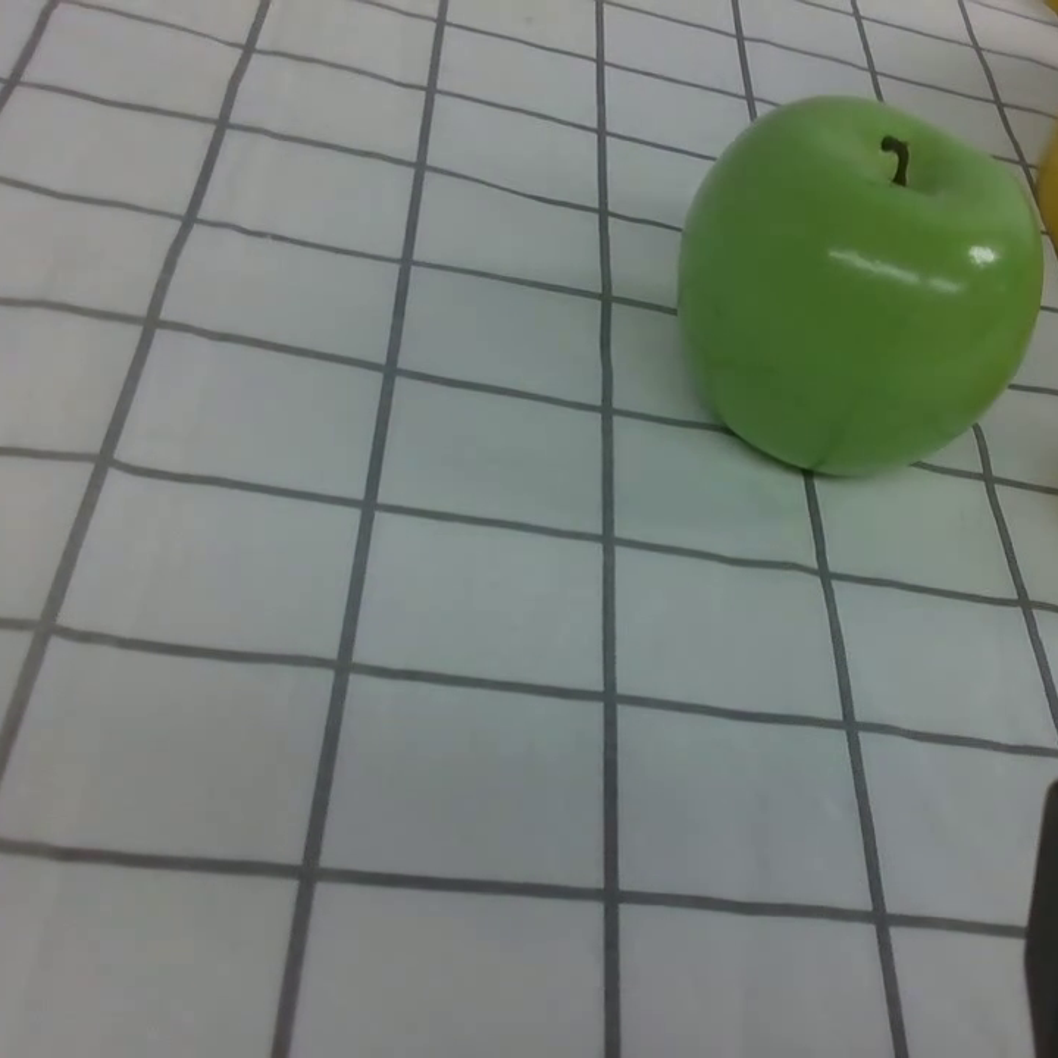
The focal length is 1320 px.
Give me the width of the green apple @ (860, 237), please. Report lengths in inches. Approximately 3.0 in.
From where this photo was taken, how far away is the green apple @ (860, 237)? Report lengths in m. I'd estimate 0.262 m.
